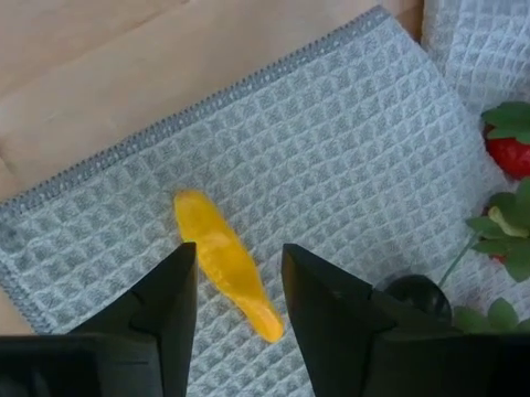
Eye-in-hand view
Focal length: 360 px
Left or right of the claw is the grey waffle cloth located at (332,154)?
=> To bring the tool in line with the grey waffle cloth located at (332,154), nudge it right.
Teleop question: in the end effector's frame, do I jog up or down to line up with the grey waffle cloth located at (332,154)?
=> For pointing at the grey waffle cloth located at (332,154), the required vertical shift in the gripper's frame is up.
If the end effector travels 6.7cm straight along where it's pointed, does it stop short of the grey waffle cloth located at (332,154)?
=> No
